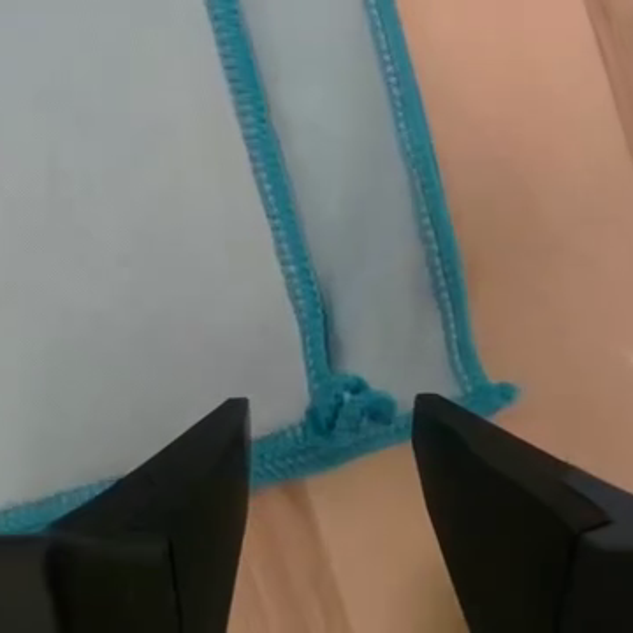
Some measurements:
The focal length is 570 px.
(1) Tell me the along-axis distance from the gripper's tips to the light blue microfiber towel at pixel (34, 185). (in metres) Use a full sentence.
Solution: The fingertips would draw level with the light blue microfiber towel at pixel (34, 185) after a forward move of 0.032 m.
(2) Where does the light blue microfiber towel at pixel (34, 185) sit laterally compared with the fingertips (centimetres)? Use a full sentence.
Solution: The left/right displacement of the light blue microfiber towel at pixel (34, 185) relative to the tool tip is 6.4 cm left.
